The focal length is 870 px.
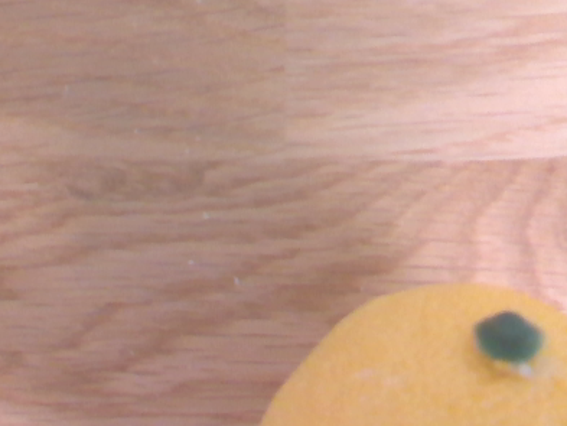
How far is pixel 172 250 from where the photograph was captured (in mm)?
169

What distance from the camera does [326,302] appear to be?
0.561 ft

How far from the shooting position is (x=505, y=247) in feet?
0.567

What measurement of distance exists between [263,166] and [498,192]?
0.046 metres

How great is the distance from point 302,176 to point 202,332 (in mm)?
36

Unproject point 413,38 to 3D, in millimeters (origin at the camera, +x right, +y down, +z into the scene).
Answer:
(25, -34, 172)

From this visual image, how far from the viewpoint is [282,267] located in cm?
17.1

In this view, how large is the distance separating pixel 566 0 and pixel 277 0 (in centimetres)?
5.6

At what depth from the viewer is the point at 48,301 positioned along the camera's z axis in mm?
168

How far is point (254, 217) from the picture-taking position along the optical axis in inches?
6.71

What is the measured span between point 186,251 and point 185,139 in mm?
22

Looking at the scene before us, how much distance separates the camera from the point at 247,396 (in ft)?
0.558

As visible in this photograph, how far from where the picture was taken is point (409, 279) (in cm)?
17.2

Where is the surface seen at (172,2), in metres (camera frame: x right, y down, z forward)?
(-0.022, -0.042, 0.169)

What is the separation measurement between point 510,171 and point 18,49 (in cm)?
9.9

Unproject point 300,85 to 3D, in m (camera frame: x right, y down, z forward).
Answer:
(0.003, -0.025, 0.171)

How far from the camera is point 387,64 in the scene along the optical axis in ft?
0.563
